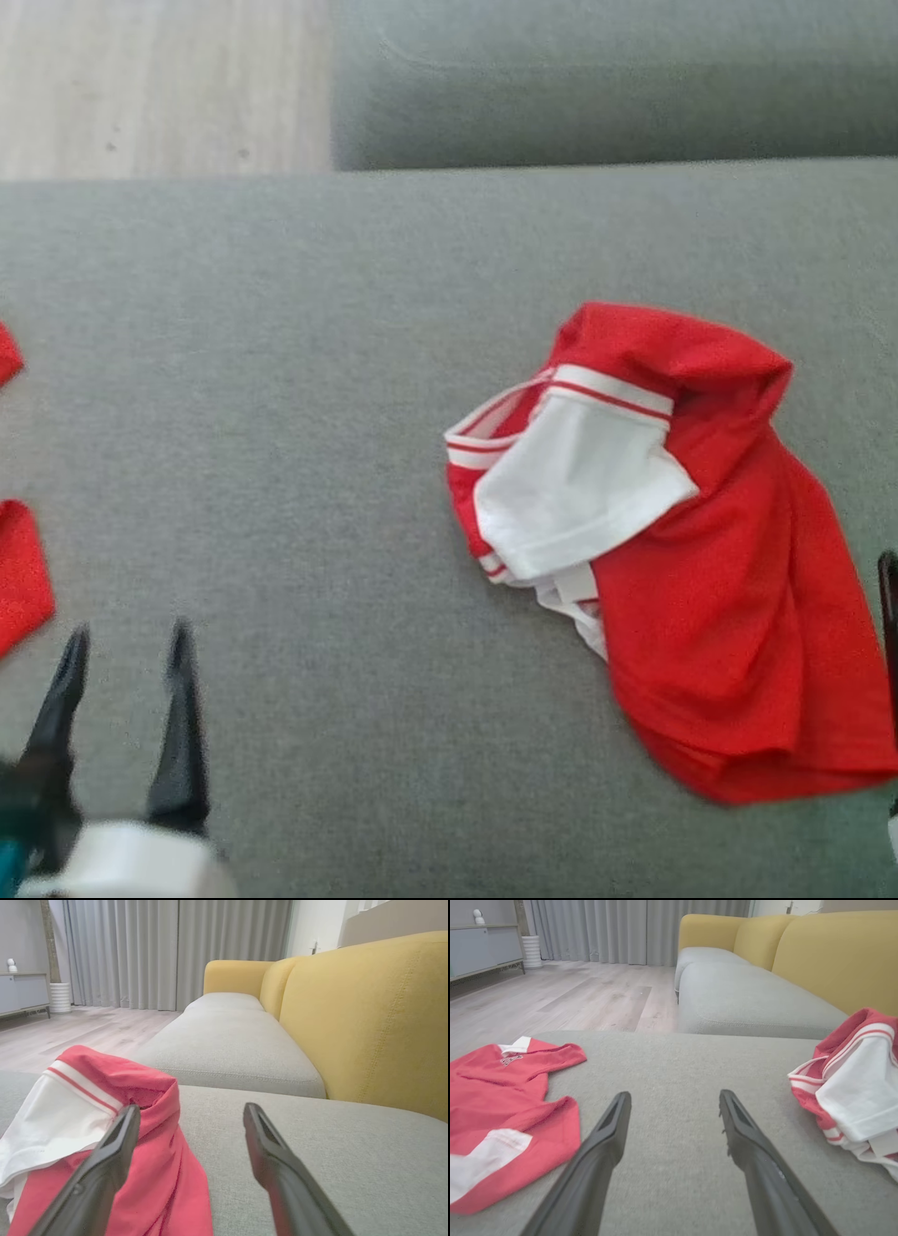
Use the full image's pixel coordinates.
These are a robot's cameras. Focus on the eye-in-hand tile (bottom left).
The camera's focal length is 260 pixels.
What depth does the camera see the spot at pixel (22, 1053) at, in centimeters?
approximately 166.1 centimeters
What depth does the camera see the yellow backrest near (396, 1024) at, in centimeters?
approximately 56.4 centimeters
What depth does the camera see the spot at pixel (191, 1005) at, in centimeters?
approximately 192.5 centimeters
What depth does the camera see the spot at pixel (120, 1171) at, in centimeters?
approximately 7.9 centimeters
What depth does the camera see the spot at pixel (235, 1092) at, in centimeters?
approximately 47.7 centimeters
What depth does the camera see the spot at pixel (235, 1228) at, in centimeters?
approximately 20.6 centimeters
